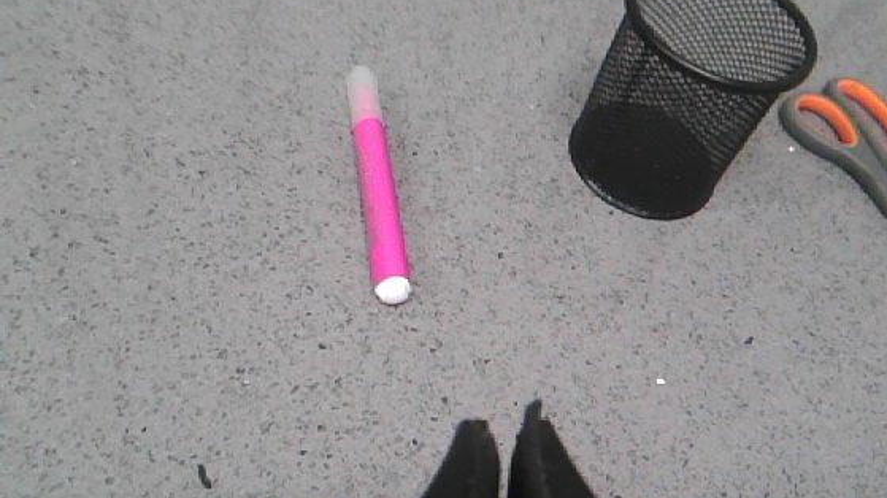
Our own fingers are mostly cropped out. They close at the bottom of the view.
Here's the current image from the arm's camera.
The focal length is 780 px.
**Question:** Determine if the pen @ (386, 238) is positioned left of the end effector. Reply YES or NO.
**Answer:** YES.

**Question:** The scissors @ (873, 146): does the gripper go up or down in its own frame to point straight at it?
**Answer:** Down.

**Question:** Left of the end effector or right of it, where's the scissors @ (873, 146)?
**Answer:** Right.

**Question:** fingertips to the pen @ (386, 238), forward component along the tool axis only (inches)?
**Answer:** 8.6 inches.

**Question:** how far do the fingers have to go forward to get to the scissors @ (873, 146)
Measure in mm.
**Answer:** 355 millimetres.

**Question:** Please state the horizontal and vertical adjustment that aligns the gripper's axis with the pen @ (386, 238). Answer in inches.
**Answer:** Left: 1.9 inches; down: 1.5 inches.

